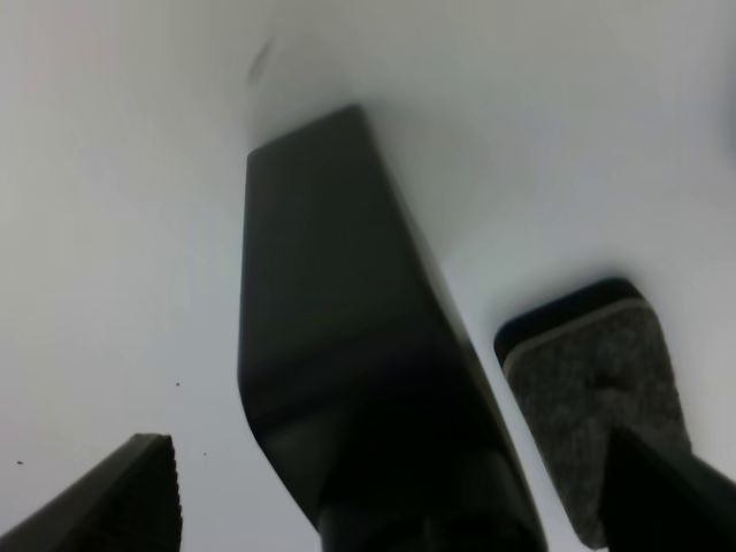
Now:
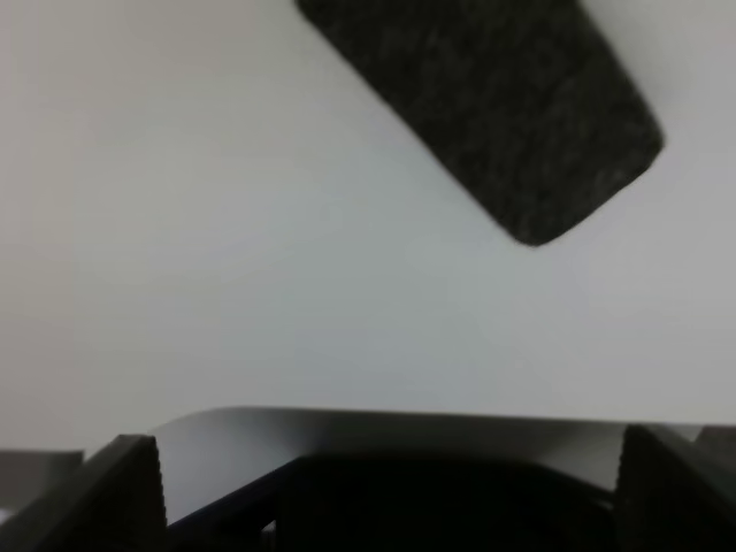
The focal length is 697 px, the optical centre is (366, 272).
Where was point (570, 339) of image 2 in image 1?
out of view
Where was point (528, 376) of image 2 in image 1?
out of view
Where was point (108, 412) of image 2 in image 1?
out of view
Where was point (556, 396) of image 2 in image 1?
out of view
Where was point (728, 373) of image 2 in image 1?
out of view
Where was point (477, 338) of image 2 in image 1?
out of view
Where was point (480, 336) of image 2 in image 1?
out of view
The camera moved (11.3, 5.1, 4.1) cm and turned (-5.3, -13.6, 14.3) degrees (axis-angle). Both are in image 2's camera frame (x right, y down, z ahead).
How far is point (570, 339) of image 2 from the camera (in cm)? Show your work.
Match in image 1: out of view, so can't triangulate
Depth: about 26.6 cm
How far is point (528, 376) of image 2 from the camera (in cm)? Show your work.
Match in image 1: out of view, so can't triangulate
Depth: about 27.5 cm
